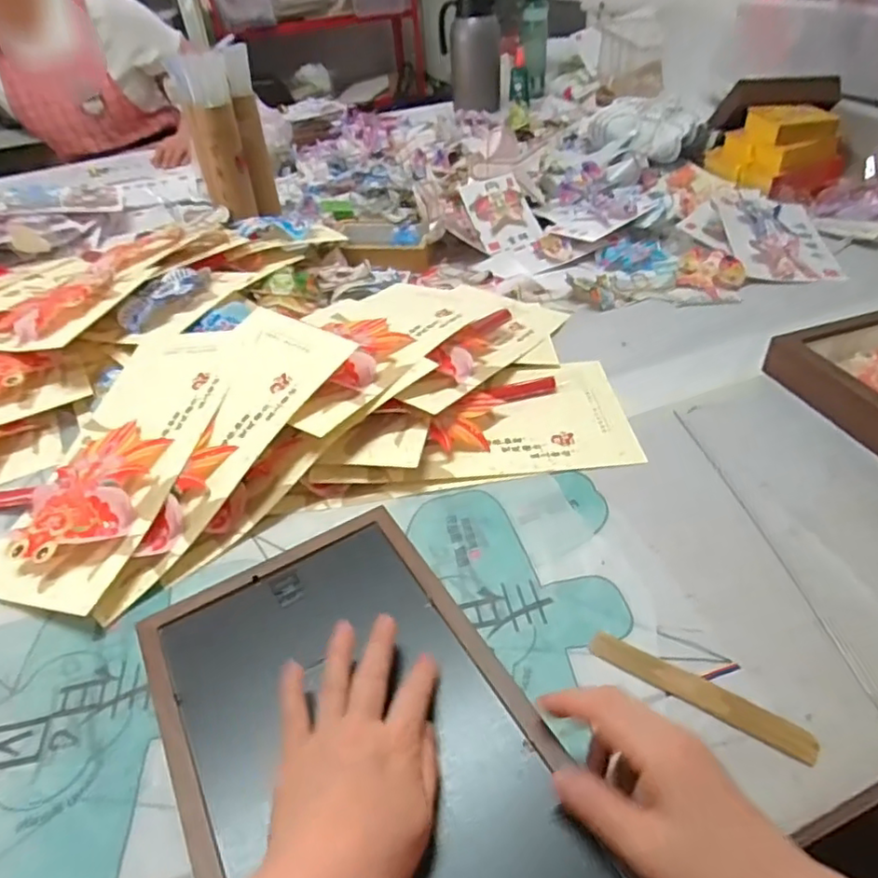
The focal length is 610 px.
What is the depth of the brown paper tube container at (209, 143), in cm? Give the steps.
Opposite edges: (194, 52), (233, 219)
Actual size ≈ 27.1 cm
Size in pixels = √((233 - 194)² + (219 - 52)²) = 171 px
Depth = focal length × actual size / size in pixels = 610 × 27.1 / 171 = 96.7 cm
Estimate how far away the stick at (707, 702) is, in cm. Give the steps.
Opposite edges: (592, 640), (819, 753)
Actual size ≈ 17.0 cm
Size in pixels = √((819 - 592)² + (753 - 640)²) = 254 px
Depth = focal length × actual size / size in pixels = 610 × 17.0 / 254 = 40.8 cm
